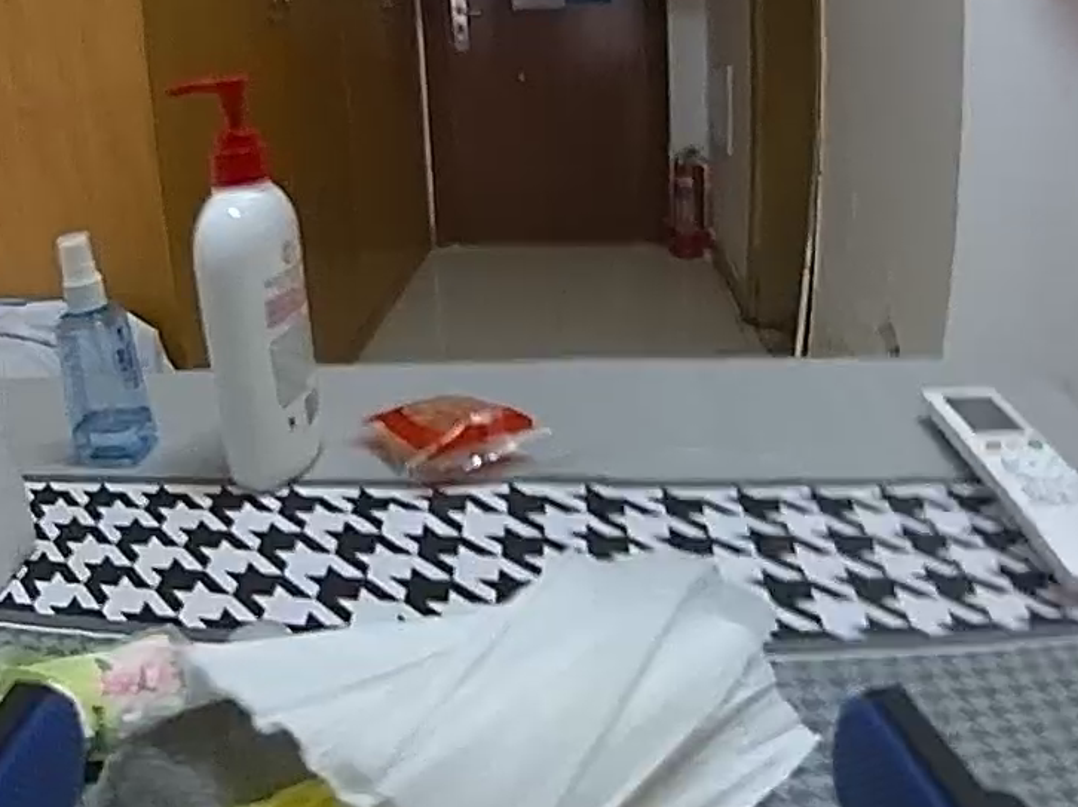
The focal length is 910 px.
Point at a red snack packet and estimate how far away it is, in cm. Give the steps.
Position in the image: (456, 430)
Endpoints: (375, 454), (534, 417)
Span in the image = sqrt((534 - 375)^2 + (454 - 417)^2) = 163 px
Physical span: about 8.3 cm
Depth = focal length * physical span / span in the image = 910 * 8.3 / 163 = 46.3 cm
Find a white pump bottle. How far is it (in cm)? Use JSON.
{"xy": [256, 341], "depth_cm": 41.3}
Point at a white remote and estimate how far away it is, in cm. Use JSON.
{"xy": [1035, 482], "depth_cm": 35.7}
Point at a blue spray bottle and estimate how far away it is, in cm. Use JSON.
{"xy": [100, 356], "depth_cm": 46.4}
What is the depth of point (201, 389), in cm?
57.5
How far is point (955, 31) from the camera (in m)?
1.097
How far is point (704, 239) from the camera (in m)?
3.631
